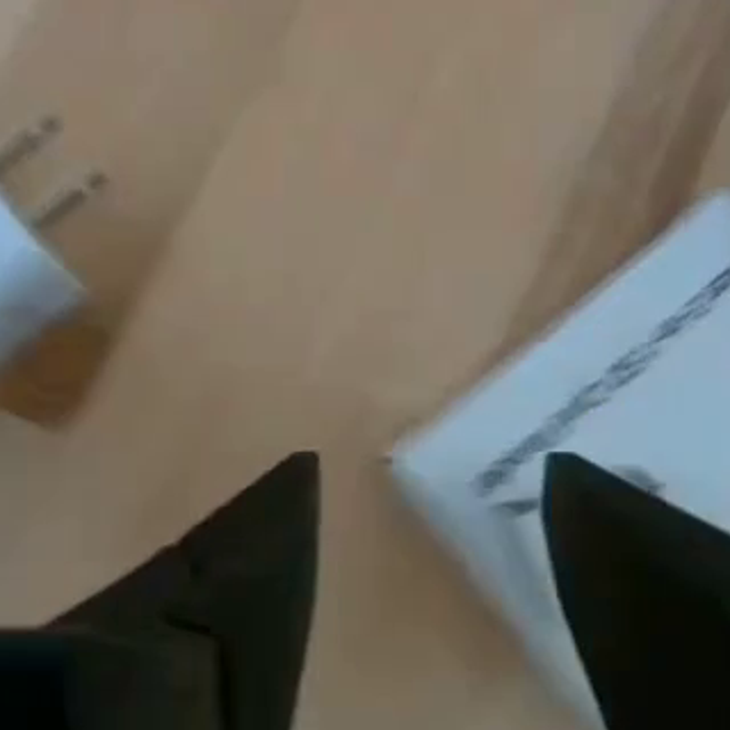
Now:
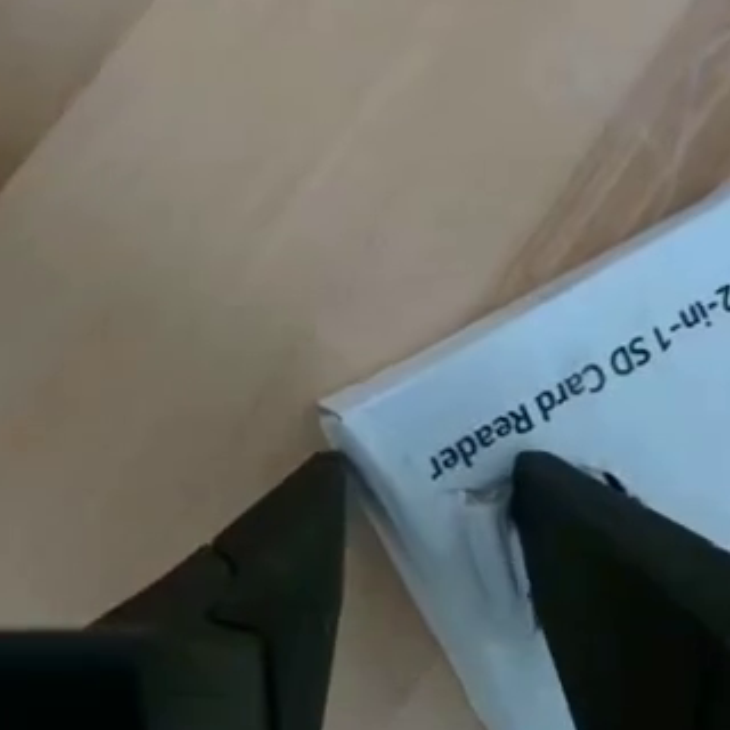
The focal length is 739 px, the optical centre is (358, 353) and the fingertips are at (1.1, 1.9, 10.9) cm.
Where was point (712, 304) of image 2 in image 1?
[686, 314]
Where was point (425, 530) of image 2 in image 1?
[479, 542]
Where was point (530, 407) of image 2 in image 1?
[551, 424]
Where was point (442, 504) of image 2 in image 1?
[489, 518]
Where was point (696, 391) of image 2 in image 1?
[687, 387]
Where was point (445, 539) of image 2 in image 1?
[496, 548]
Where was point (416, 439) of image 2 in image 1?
[461, 467]
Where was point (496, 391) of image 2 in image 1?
[519, 417]
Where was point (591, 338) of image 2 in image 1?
[589, 361]
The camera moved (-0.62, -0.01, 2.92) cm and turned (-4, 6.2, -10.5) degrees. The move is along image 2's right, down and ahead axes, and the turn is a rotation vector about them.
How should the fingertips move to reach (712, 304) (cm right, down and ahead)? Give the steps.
Same point in image 1: (686, 314)
Lens distortion: small
Corrected for the turn = (686, 314) rotated by (4, -6.2, 10.5) degrees = (602, 316)
Disparity in x = 602 − 712 = -110 px
Pixels from centre = 602 − 358 = 244 px
Depth = (focal length × move right − pixels from centre × move ahead) / disparity = (739 × (-0.62) − 244 × 2.92) / (-110) = (-458.18 − 712.48) / (-110) = -1170.66 / (-110) = 10.6 cm
Right of the camera = (x − centre x) × depth / focal length = (712 − 358) × 10.6 / 739 = 5.1 cm
Down from the camera = (y − centre y) × depth / focal length = (304 − 353) × 10.6 / 739 = -0.7 cm
From the fingertips = (right, down, depth) − fingertips = (5.1, -0.7, 10.6) − (1.1, 1.9, 10.9) = (4.0, -2.6, -0.3) cm
Between the fingers? no
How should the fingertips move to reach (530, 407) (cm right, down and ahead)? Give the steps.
Same point in image 1: (551, 424)
Lens distortion: small
Corrected for the turn = (551, 424) rotated by (4, -6.2, 10.5) degrees = (456, 397)
Disparity in x = 456 − 530 = -74 px
Pixels from centre = 456 − 358 = 98 px
Depth = (focal length × move right − pixels from centre × move ahead) / disparity = (739 × (-0.62) − 98 × 2.92) / (-74) = (-458.18 − 286.16) / (-74) = -744.34 / (-74) = 10.1 cm
Right of the camera = (x − centre x) × depth / focal length = (530 − 358) × 10.1 / 739 = 2.4 cm
Down from the camera = (y − centre y) × depth / focal length = (407 − 353) × 10.1 / 739 = 0.7 cm
From the fingertips = (right, down, depth) − fingertips = (2.4, 0.7, 10.1) − (1.1, 1.9, 10.9) = (1.3, -1.2, -0.8) cm
Between the fingers? maybe
